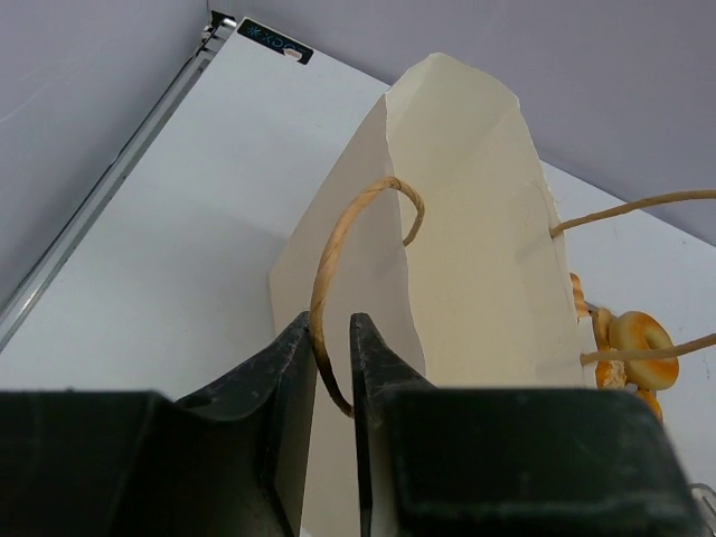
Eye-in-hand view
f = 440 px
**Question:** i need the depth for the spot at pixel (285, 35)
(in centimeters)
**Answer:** 65.3 cm

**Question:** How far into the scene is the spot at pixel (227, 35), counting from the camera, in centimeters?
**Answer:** 64.0 cm

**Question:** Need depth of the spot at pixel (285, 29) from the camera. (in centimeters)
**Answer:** 64.6 cm

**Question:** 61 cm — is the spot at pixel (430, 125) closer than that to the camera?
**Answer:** Yes

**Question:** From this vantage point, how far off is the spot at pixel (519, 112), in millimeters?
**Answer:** 267 mm

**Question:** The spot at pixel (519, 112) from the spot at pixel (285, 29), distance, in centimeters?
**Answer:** 50.2 cm

